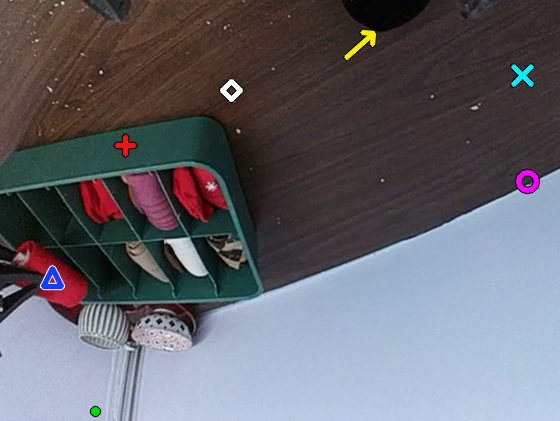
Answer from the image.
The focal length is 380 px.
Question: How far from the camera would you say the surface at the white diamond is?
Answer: 34.3cm

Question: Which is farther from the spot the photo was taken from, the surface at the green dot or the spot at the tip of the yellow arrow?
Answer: the surface at the green dot

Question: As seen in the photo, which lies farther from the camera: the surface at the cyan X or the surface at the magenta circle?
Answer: the surface at the magenta circle

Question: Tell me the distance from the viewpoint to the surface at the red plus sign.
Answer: 33.7cm

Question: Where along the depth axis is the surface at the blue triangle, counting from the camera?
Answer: 34.5cm

